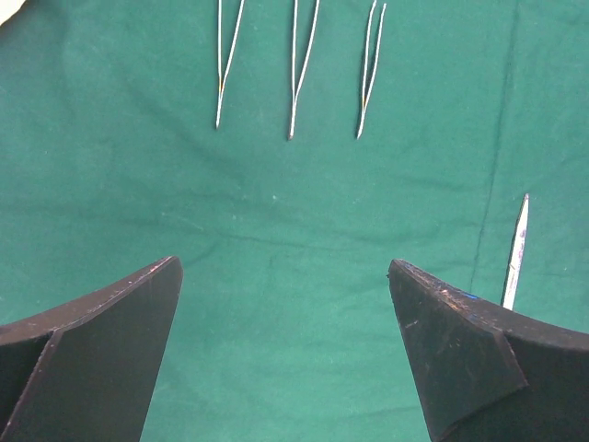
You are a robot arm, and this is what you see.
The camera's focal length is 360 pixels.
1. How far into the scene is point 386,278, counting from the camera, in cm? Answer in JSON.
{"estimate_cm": 29.2}
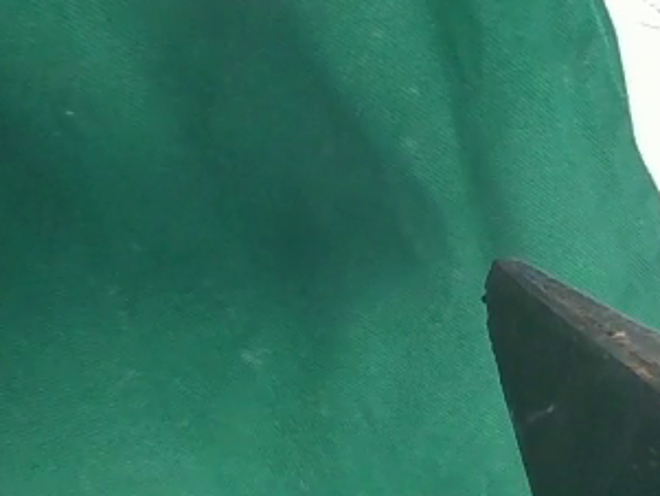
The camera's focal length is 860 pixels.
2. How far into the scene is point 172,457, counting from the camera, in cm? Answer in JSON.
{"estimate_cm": 17.5}
